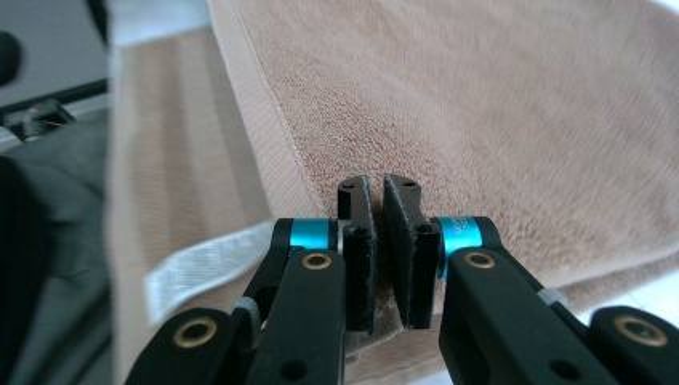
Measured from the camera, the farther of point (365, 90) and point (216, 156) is point (216, 156).
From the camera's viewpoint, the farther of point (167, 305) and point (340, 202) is point (167, 305).
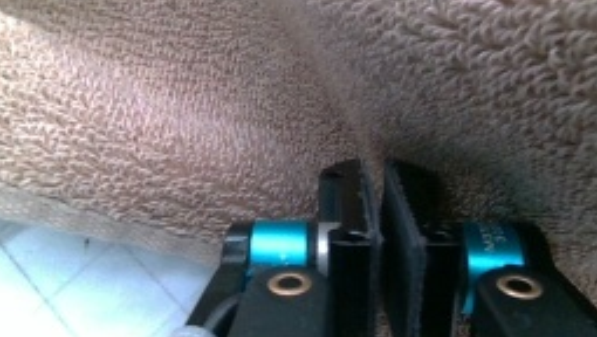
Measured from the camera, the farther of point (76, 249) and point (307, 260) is point (76, 249).
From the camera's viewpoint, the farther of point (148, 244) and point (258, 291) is point (148, 244).
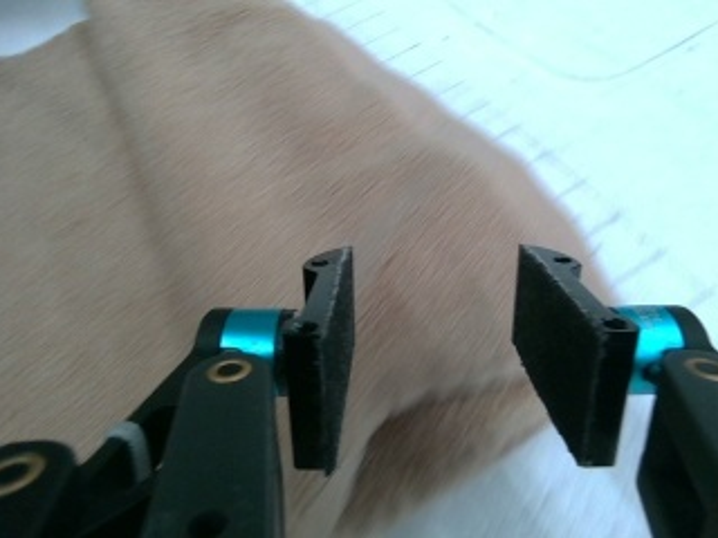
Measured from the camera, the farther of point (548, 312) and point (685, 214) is point (685, 214).
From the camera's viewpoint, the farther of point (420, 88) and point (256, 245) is point (420, 88).
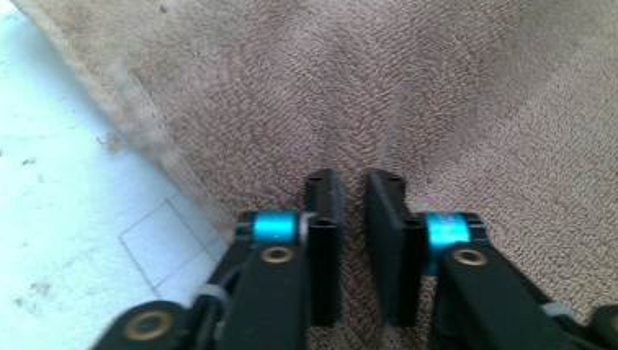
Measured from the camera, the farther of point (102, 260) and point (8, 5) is point (8, 5).
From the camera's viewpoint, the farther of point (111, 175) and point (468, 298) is point (111, 175).
